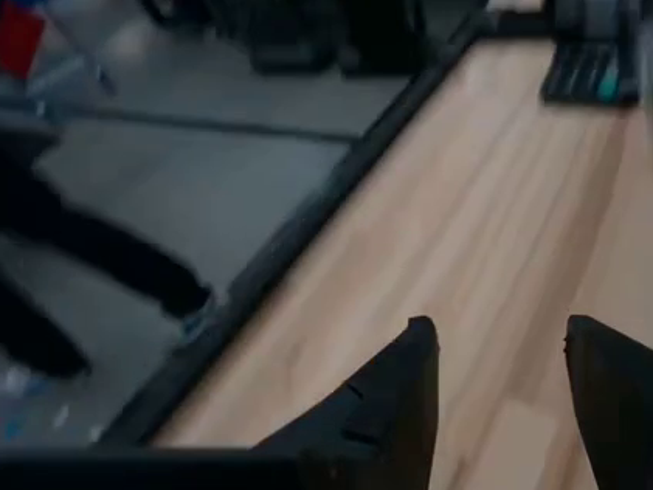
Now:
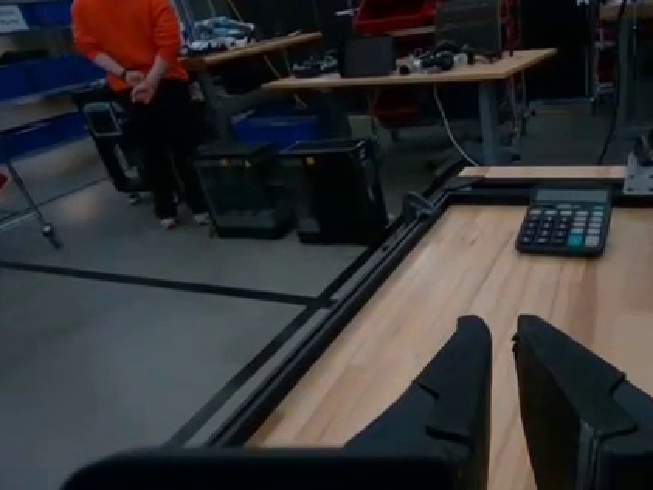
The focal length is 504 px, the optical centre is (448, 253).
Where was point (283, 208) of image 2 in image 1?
[320, 38]
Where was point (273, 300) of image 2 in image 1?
[319, 140]
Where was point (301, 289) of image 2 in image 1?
[345, 127]
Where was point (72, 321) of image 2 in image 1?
[138, 166]
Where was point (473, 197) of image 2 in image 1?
[501, 34]
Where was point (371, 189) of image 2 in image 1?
[411, 14]
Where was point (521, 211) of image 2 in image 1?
[550, 51]
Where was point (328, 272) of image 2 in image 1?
[372, 107]
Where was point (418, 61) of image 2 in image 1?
out of view
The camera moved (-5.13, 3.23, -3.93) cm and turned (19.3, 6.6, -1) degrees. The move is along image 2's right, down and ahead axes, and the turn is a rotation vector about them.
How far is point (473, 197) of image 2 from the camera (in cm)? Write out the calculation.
Match in image 1: (501, 34)
Lens distortion: small
Without the rotation = (501, 34) rotated by (-19.3, -6.6, 1) degrees = (442, 217)
Shift in x = 442 - 473 = -31 px
Pixels from centre = 442 - 448 = -6 px
Depth = (focal length * move right - pixels from centre * move ahead) / shift = (504 * (-5.13) - (-6) * (-3.93)) / (-31) = (-2585.52 - 23.58) / (-31) = -2609.1 / (-31) = 84.2 cm
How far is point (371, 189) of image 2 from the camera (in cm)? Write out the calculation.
Match in image 1: (411, 14)
Lens distortion: small
Without the rotation = (411, 14) rotated by (-19.3, -6.6, 1) degrees = (360, 197)
Shift in x = 360 - 371 = -11 px
Pixels from centre = 360 - 448 = -88 px
Depth = (focal length * move right - pixels from centre * move ahead) / shift = (504 * (-5.13) - (-88) * (-3.93)) / (-11) = (-2585.52 - 345.84) / (-11) = -2931.36 / (-11) = 266.5 cm
